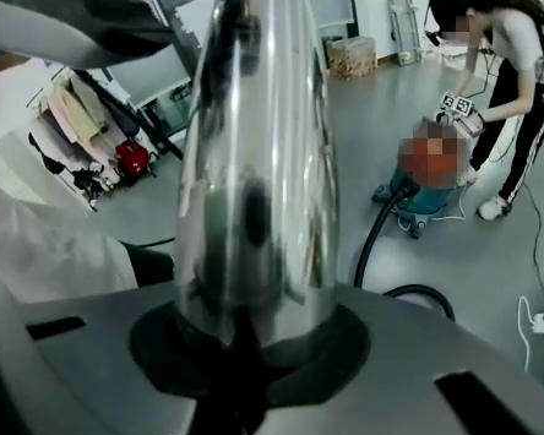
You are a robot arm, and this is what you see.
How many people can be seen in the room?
There is one person in view.
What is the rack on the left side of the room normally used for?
Hanging clothes.
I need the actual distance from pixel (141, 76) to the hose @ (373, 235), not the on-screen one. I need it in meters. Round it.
roughly 2.8 m
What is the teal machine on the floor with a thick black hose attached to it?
A vacuum cleaner.
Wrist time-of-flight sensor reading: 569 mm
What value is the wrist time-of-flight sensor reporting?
The wrist time-of-flight sensor is reporting 569 mm.
